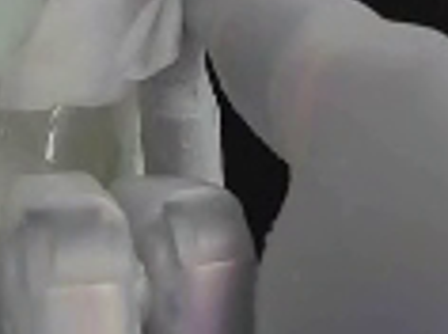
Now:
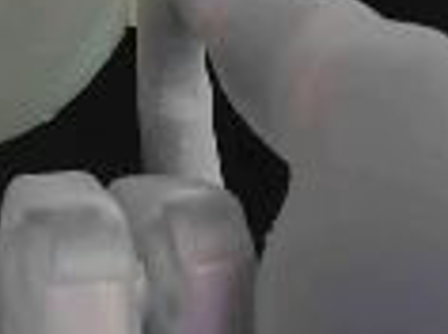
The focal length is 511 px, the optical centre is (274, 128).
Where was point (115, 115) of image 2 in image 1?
hidden
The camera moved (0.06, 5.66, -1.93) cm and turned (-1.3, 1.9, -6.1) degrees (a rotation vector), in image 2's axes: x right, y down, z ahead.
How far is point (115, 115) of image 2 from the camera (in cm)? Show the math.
In image 1: hidden, so can't triangulate
Estimated depth ≈ 64.1 cm
